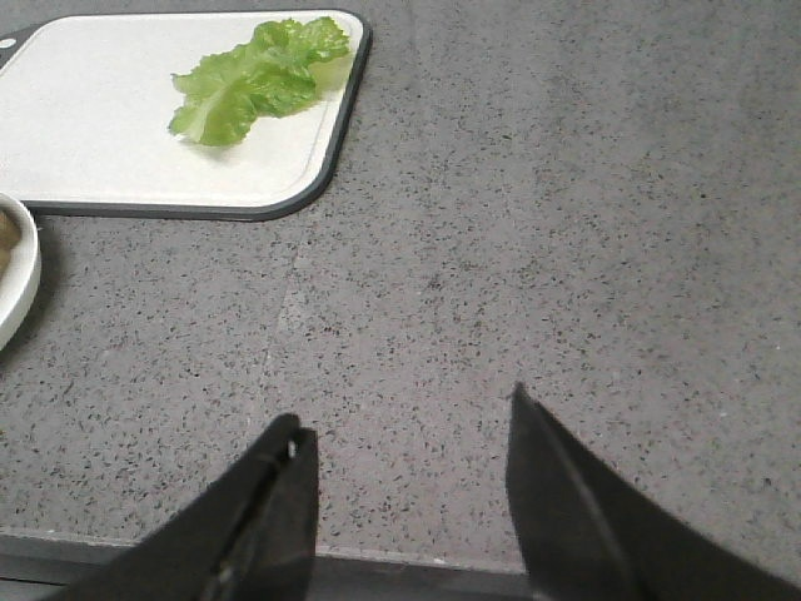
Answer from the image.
To place the lettuce near <243, 84> at the plate near <20, 276>, which direction across the image would it travel, left or right?
=> Left
What's the vertical direction in the image for the gripper to retreat from the lettuce near <243, 84>?
=> Down
Judging by the image, which way, down or up, should the lettuce near <243, 84> go to reach the plate near <20, 276>?
=> Down
